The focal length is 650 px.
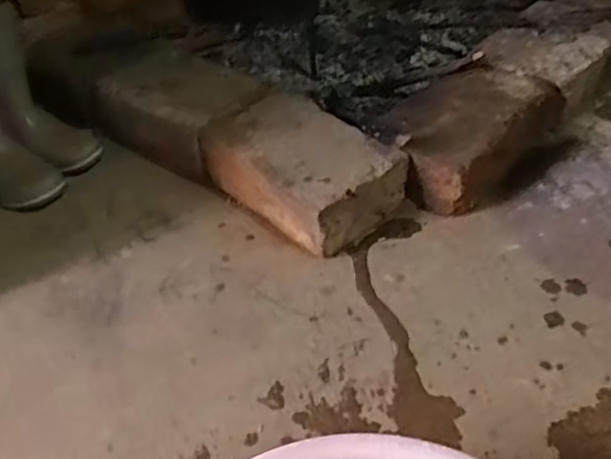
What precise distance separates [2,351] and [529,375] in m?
0.614

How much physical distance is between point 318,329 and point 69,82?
0.632m

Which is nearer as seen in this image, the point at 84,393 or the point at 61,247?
the point at 84,393

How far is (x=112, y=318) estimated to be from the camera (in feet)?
2.675

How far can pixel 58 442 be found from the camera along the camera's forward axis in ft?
2.242

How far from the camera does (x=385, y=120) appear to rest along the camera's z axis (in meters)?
1.022

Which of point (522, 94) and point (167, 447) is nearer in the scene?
point (167, 447)

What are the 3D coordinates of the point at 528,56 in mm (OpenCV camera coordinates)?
(375, -290, 1095)

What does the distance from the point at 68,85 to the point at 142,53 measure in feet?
0.525

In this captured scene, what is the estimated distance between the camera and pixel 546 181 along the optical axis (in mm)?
985

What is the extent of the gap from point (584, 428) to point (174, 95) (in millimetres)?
761

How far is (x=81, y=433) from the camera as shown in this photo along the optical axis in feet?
2.264

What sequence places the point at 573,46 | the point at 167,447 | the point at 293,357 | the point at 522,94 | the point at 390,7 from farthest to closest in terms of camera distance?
the point at 390,7
the point at 573,46
the point at 522,94
the point at 293,357
the point at 167,447

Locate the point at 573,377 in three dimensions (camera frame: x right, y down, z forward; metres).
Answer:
(0.291, 0.161, 0.709)

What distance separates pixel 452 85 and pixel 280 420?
62.8 centimetres

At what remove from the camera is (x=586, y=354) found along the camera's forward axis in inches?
28.75

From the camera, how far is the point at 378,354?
75.2 cm

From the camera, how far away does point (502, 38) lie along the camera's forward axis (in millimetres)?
1150

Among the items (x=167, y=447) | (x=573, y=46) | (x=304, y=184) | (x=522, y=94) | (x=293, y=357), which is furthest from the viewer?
(x=573, y=46)

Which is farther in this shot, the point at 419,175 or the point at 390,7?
the point at 390,7

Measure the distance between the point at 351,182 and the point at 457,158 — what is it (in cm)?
15.5

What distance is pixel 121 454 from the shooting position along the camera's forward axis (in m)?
0.670

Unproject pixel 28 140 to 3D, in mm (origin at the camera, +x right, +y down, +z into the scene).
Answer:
(-442, -142, 1037)
